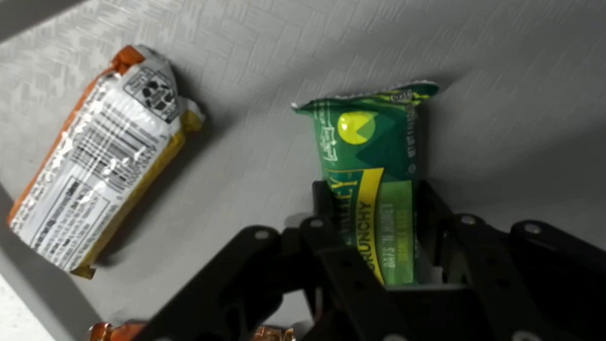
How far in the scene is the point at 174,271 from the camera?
208 mm

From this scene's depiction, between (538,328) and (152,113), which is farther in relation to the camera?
(152,113)

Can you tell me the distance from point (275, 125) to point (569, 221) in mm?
145

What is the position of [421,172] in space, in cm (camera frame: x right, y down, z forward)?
(5.5, 0.1, 17.1)

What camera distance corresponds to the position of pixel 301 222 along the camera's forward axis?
129mm

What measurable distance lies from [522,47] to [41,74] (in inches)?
8.24

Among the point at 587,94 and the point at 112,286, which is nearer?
the point at 587,94

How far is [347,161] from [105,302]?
0.174 metres

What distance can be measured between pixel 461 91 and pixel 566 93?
0.042m

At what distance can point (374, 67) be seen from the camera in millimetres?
155

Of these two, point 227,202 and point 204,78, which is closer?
point 204,78

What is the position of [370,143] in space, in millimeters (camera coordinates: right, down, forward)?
(27, -11, 146)

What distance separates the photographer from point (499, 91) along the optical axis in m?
0.154

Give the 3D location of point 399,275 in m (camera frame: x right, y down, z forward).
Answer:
(0.043, 0.046, 0.163)

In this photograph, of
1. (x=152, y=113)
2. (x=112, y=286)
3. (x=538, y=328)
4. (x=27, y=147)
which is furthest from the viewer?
(x=112, y=286)

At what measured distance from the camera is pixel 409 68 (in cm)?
15.4

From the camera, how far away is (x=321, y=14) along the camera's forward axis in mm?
149

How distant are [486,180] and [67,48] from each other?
0.198 meters

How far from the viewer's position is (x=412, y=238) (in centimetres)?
15.8

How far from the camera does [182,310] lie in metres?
0.087

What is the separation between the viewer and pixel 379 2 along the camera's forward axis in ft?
0.477

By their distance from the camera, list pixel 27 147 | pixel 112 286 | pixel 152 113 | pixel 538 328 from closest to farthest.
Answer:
pixel 538 328 → pixel 152 113 → pixel 27 147 → pixel 112 286

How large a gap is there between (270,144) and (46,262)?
148 mm
